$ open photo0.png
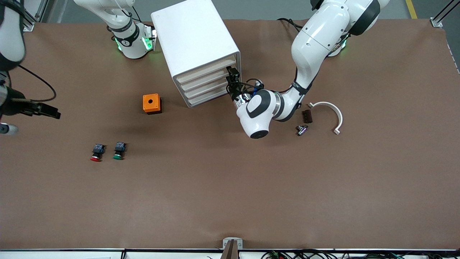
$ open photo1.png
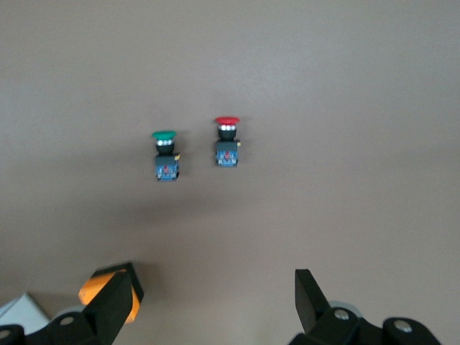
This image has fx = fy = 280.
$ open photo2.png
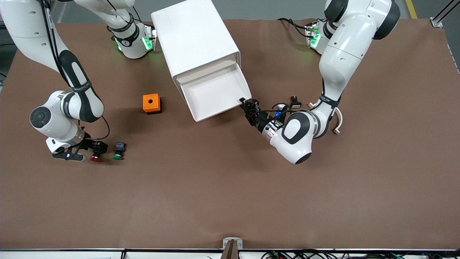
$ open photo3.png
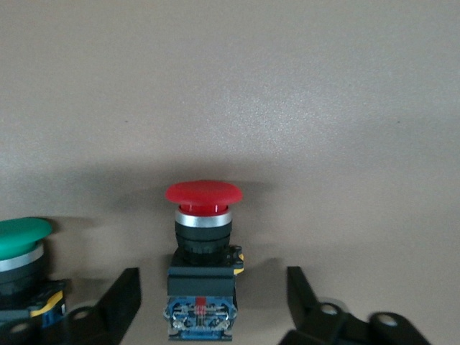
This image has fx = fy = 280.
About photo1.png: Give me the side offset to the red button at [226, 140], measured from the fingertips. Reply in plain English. 0.6 centimeters right to line up with the red button at [226, 140].
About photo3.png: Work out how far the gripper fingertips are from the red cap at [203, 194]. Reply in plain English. The red cap at [203, 194] is 5.4 centimeters away.
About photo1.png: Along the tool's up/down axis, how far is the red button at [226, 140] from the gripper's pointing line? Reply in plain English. 7.9 centimeters up relative to the gripper axis.
